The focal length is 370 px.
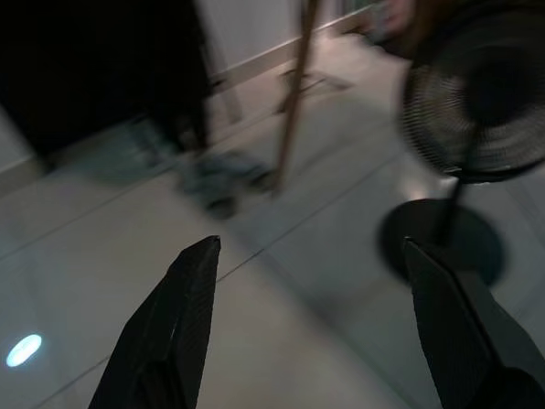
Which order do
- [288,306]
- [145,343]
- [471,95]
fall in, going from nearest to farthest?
[145,343] → [471,95] → [288,306]

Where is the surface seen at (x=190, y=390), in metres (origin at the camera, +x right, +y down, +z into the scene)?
(-0.017, 0.039, 0.080)

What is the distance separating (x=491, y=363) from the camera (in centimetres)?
6.8

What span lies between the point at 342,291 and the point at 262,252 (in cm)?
25.8

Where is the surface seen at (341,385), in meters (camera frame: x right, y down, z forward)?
(0.148, 0.390, 0.810)

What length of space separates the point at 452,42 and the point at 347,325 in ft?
2.095

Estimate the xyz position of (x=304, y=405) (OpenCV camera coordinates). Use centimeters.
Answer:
(6.6, 42.3, 79.2)

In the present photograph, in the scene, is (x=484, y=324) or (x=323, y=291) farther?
(x=323, y=291)

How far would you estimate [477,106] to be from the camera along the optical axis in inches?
27.51

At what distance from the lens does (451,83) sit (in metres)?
0.716

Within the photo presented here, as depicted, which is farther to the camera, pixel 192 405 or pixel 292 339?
pixel 292 339

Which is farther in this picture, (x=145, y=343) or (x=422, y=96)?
(x=422, y=96)

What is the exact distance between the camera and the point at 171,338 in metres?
0.072

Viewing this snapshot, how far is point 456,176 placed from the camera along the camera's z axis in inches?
29.54

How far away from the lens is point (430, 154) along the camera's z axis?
0.769 m

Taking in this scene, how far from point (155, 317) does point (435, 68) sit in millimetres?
787

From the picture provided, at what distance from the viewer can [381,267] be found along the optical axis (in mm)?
992

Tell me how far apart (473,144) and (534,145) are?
0.316 feet

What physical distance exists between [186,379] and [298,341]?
0.855 m

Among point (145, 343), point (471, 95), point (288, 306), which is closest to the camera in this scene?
point (145, 343)

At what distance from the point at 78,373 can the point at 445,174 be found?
0.944 m

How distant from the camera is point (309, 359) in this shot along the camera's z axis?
2.788 feet

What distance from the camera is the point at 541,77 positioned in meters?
0.626
